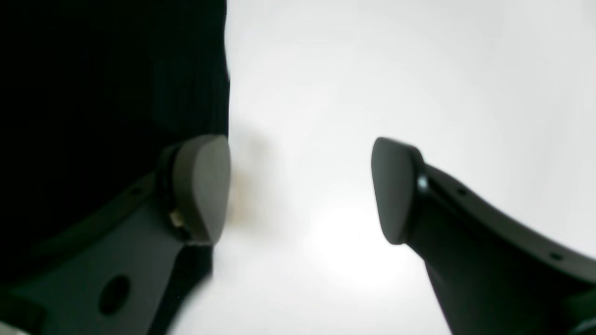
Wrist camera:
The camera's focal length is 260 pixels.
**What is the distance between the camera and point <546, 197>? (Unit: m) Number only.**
0.244

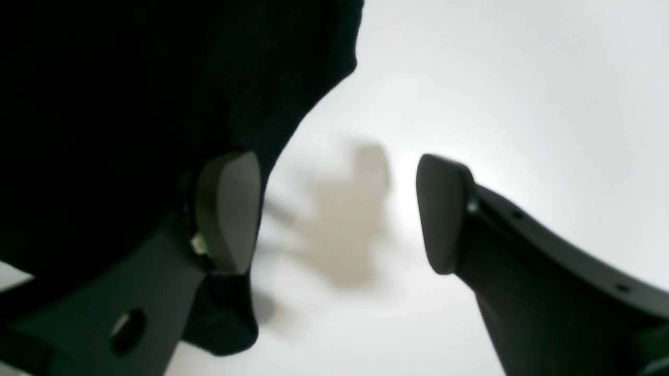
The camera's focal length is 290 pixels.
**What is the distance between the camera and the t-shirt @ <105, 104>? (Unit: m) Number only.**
0.108

